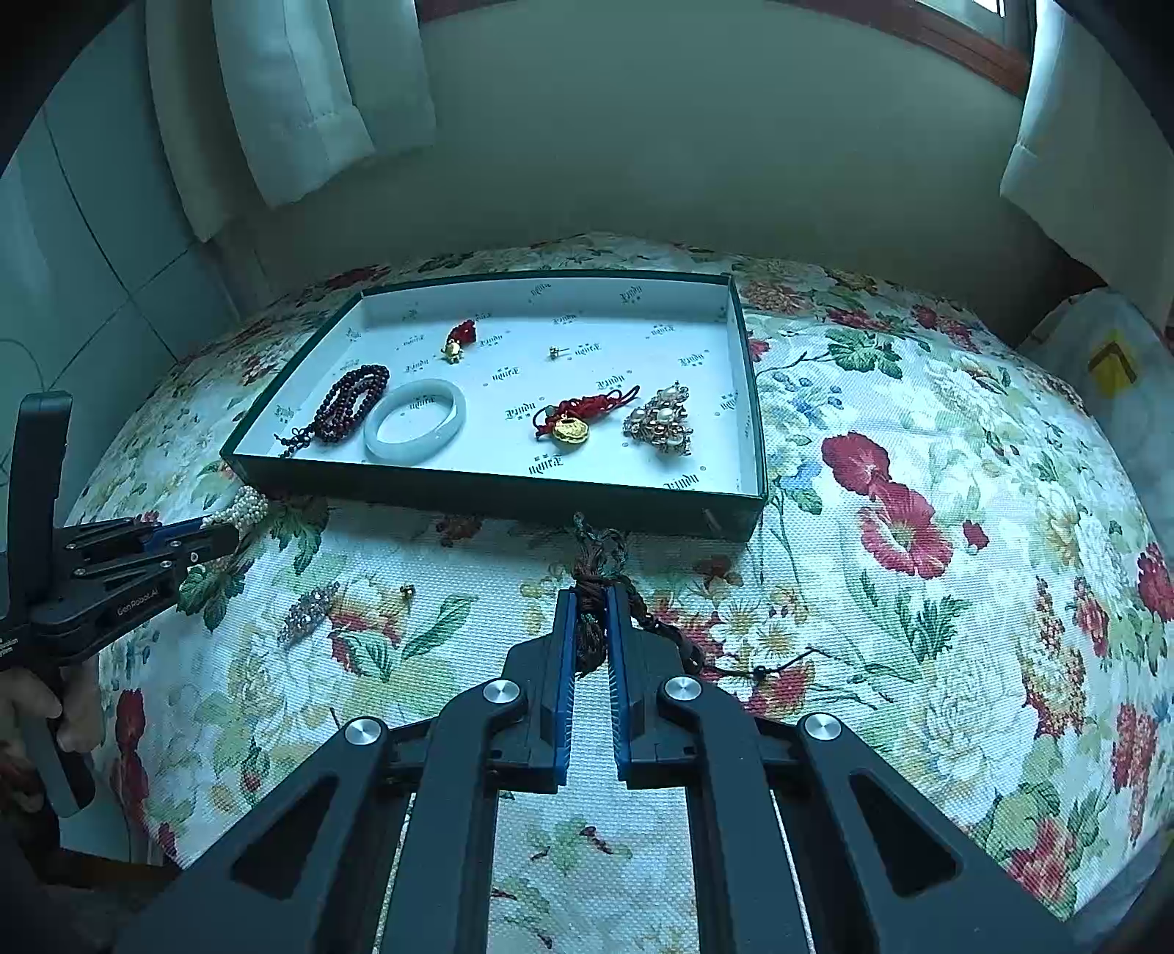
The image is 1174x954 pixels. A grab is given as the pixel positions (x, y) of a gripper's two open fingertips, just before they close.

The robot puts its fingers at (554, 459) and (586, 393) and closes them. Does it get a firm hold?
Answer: Yes

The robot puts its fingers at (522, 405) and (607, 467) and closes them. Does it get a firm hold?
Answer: Yes

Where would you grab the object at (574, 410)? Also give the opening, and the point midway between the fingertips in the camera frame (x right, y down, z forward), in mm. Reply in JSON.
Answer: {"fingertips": [[575, 465], [588, 393]], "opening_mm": 60, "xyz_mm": [-5, -37, 255]}

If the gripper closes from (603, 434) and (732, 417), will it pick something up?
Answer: No

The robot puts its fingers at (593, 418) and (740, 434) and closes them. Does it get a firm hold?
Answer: No

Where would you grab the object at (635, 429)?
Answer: [[634, 384], [704, 478]]

